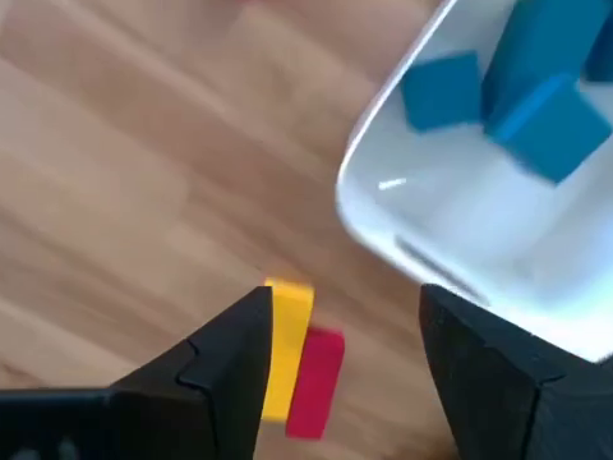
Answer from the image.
Operator: Suppose the blue bar block at column 441, row 82 is dragged straight away from the red block at column 322, row 355. Which way does it move in the camera's view, right or left?
Robot: Right.
Operator: Going sideways from the right border of the picture to the yellow block at column 294, row 295, would the path cross the blue bar block at column 441, row 82's horizontal position?
Robot: Yes.
